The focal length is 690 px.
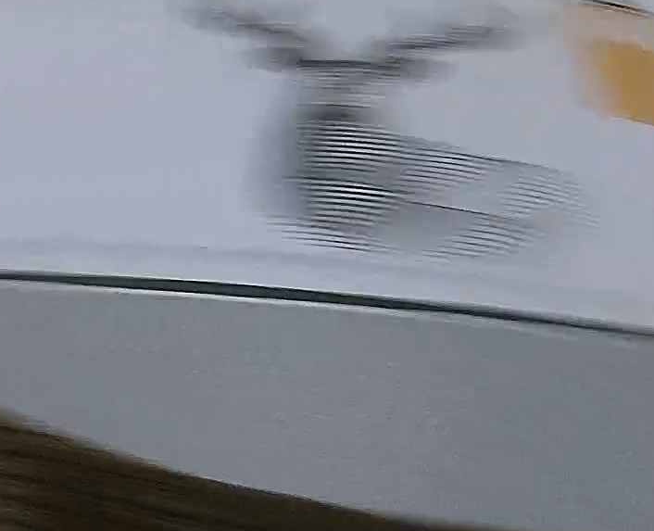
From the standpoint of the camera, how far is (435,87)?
33.6cm

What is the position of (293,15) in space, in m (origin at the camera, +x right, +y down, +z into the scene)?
(-0.018, -0.144, 0.378)

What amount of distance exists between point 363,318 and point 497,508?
0.273 ft

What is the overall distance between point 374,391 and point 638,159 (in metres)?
0.182

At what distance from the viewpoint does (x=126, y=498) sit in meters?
0.151

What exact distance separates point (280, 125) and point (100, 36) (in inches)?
5.55

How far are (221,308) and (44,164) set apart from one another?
5.01 inches

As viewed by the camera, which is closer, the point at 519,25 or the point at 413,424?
the point at 413,424

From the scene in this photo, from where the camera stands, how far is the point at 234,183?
29.4cm

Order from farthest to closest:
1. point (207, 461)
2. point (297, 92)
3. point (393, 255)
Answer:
point (297, 92) → point (393, 255) → point (207, 461)

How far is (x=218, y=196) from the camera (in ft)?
0.948

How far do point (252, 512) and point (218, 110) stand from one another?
0.736 feet

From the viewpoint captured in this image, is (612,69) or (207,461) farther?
(612,69)

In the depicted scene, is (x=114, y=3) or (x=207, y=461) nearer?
(x=207, y=461)

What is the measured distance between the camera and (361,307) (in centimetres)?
25.3

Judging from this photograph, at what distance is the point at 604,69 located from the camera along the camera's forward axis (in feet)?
1.161

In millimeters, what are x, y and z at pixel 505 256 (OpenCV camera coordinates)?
(70, -5, 270)

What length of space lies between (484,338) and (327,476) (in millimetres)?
77

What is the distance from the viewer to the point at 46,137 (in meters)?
0.320

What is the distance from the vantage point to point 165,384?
233 mm

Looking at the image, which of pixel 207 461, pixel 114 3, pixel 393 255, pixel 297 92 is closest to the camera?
pixel 207 461

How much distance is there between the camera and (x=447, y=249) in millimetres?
271

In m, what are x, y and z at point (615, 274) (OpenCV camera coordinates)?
(0.117, 0.000, 0.265)
